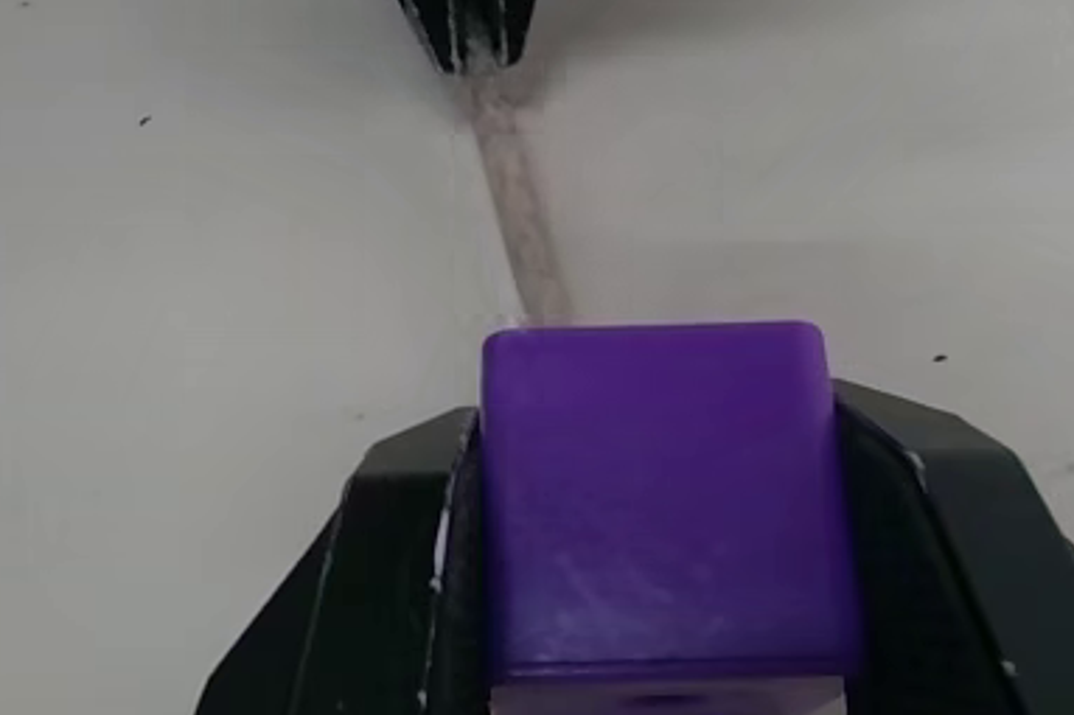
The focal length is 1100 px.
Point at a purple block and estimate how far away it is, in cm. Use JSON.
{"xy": [663, 503], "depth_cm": 8.3}
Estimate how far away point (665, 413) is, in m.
0.086
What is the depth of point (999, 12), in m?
0.143
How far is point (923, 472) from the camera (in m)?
0.073
